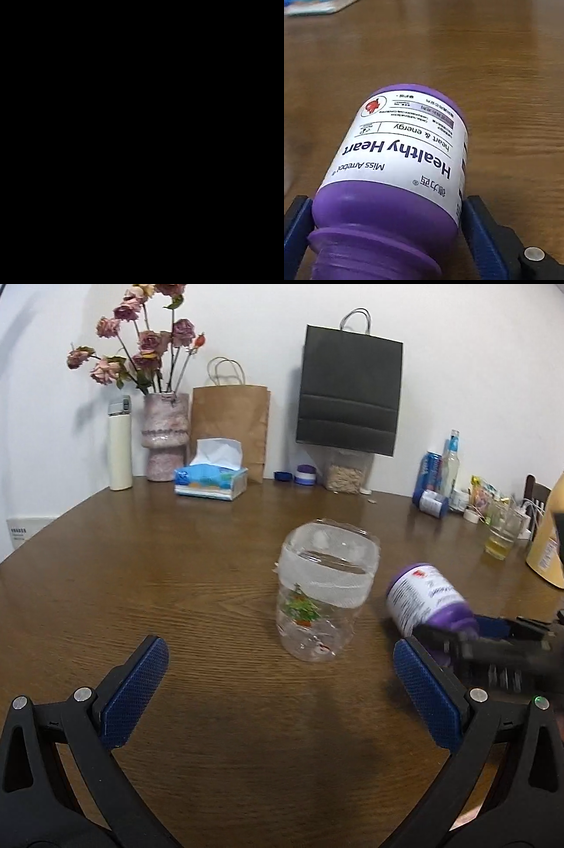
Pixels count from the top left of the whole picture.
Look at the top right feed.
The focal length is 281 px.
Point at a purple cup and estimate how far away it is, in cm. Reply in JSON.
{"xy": [399, 180], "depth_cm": 9.7}
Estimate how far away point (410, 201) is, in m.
0.092
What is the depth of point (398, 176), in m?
0.098
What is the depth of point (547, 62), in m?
0.249
